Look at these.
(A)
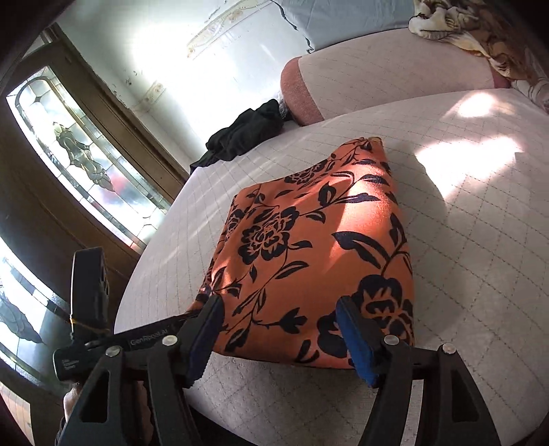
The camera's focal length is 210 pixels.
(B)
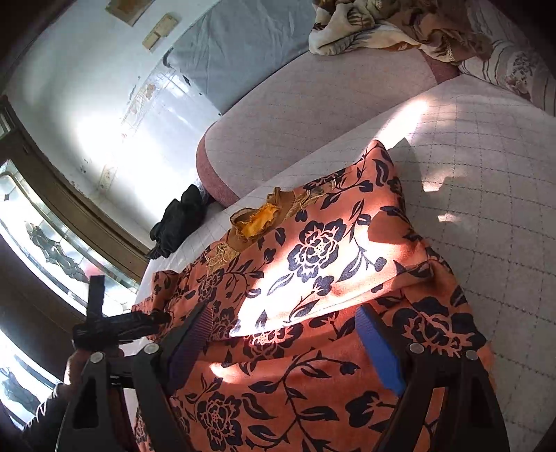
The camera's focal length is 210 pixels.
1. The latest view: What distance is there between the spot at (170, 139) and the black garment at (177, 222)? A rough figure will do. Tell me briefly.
About 18 inches.
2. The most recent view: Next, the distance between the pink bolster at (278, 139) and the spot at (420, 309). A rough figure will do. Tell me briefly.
My estimate is 19 inches.
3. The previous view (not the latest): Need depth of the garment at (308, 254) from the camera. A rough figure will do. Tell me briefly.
Maybe 7 inches.
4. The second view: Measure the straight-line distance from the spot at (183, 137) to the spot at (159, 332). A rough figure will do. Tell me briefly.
Roughly 31 inches.
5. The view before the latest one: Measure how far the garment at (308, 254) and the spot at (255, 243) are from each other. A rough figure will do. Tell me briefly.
roughly 3 inches
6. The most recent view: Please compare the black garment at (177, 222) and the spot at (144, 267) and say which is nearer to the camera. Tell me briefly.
The black garment at (177, 222) is closest.
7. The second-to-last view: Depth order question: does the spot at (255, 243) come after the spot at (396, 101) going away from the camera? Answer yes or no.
no
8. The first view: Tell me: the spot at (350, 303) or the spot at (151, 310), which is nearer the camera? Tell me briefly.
The closer one is the spot at (350, 303).
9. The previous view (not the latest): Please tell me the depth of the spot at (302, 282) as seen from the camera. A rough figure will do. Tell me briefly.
6 inches.
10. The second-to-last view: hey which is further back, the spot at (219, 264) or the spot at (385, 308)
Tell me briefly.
The spot at (219, 264) is deeper.
